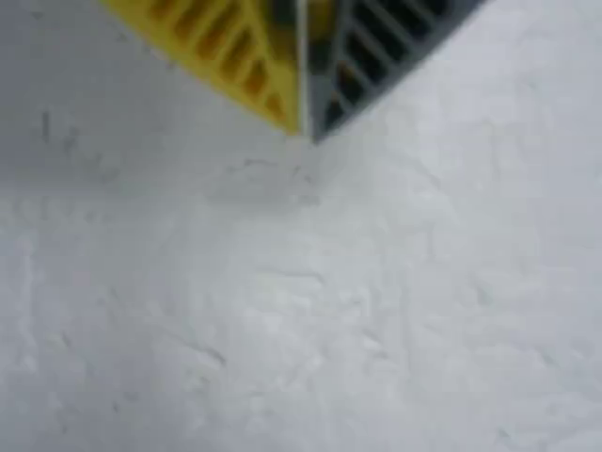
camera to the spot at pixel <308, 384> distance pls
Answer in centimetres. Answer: The depth is 14.7 centimetres.
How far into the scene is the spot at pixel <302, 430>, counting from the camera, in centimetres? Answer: The camera is 14.3 centimetres from the spot at pixel <302, 430>.
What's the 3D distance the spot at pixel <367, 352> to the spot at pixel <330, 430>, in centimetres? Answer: Somewhere around 2.8 centimetres.
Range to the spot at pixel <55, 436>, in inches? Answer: I'd estimate 5.9 inches.
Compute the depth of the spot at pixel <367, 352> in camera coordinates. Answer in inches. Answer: Roughly 5.9 inches from the viewpoint.
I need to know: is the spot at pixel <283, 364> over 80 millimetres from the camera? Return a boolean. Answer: True
